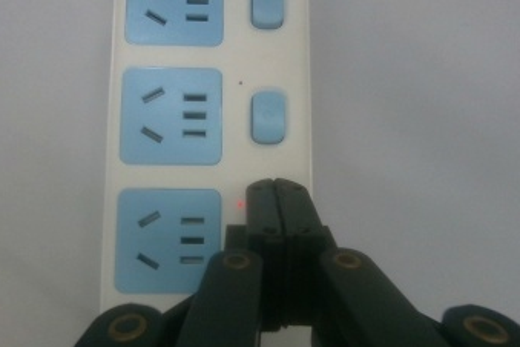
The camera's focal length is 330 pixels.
what move in the camera's directions, left/right, up/down and forward/back, gets the white power strip at column 210, row 118 to where the blue switch at column 267, row 103 is? (in mm)
Answer: 19mm to the right; 5mm up; 0mm forward
Is the blue switch thinner than 25mm in width?
Answer: Yes
